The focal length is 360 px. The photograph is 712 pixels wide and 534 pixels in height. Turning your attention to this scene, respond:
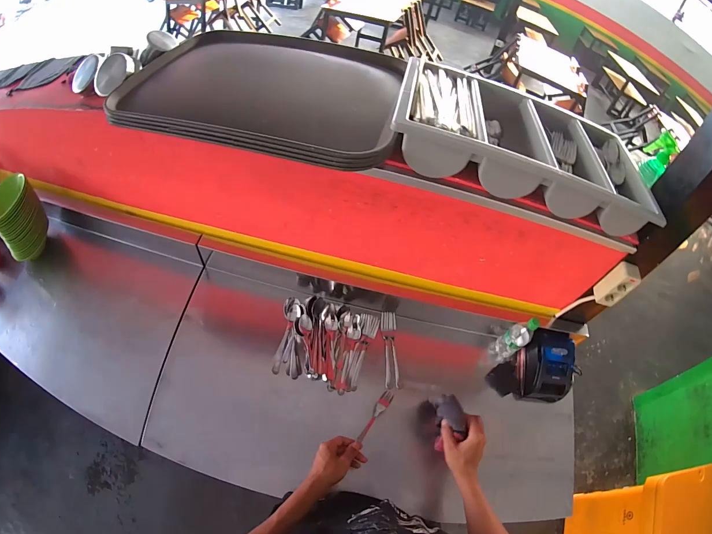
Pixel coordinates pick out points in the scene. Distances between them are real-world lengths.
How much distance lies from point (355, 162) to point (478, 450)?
53.8 cm

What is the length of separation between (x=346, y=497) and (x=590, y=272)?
65.9 cm

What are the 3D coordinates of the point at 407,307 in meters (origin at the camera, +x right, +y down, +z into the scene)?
(0.124, 0.097, 0.844)

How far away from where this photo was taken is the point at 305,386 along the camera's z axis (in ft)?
2.38

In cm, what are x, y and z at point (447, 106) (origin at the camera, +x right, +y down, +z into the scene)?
(13.5, -24.8, 49.3)

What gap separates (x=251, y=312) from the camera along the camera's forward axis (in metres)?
0.83

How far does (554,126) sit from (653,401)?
1867 millimetres

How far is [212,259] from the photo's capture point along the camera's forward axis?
2.776 feet

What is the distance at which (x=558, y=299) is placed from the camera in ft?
2.38

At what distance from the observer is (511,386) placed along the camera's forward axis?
77.2 cm

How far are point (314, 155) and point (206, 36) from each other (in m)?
0.53

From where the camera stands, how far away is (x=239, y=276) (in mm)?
866

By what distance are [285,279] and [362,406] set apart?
35.3 cm

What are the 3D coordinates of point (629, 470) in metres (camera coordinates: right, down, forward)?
(1.529, 1.229, 1.337)

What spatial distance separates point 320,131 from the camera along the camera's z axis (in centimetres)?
49.1

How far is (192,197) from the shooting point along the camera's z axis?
0.71m

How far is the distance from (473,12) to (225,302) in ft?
24.47

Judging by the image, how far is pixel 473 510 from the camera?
18.70 inches
